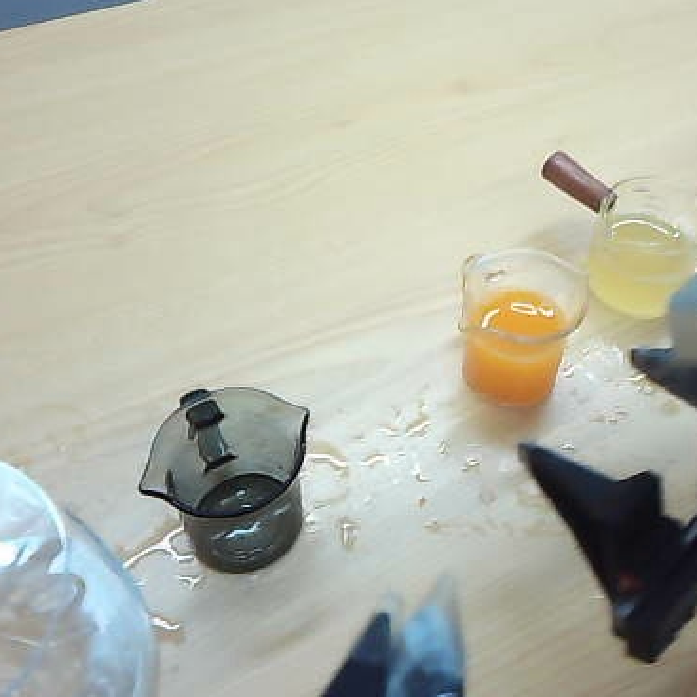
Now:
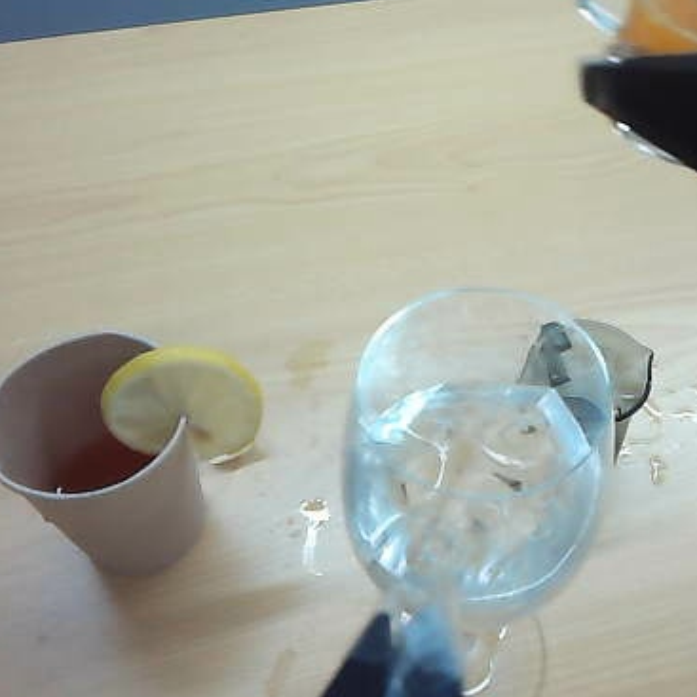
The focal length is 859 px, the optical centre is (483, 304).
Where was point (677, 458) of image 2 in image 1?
[369, 512]
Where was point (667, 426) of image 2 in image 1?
[356, 477]
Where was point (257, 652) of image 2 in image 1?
out of view
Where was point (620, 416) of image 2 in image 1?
[269, 497]
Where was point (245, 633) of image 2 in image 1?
out of view
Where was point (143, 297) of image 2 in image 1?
out of view
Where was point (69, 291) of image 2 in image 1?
out of view
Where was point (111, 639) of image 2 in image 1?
out of view
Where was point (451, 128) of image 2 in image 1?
[86, 173]
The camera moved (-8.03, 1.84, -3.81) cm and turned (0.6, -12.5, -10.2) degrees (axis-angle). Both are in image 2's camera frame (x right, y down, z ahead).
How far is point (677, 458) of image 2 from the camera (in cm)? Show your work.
Match in image 1: (369, 512)
Lens distortion: small
Without the rotation = (369, 512) rotated by (-0.6, 12.5, 10.2) degrees = (521, 513)
Disparity in x = 521 - 677 = -156 px
Pixels from centre = 521 - 483 = 38 px
Depth = (focal length × move right - pixels from centre × move ahead) / disparity = (859 × (-8.03) - 38 × (-3.81)) / (-156) = (-6897.77 - (-144.78)) / (-156) = -6752.99 / (-156) = 43.3 cm
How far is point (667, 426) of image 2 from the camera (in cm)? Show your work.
Match in image 1: (356, 477)
Lens distortion: small
Without the rotation = (356, 477) rotated by (-0.6, 12.5, 10.2) degrees = (514, 476)
Disparity in x = 514 - 667 = -153 px
Pixels from centre = 514 - 483 = 31 px
Depth = (focal length × move right - pixels from centre × move ahead) / disparity = (859 × (-8.03) - 31 × (-3.81)) / (-153) = (-6897.77 - (-118.11)) / (-153) = -6779.66 / (-153) = 44.3 cm
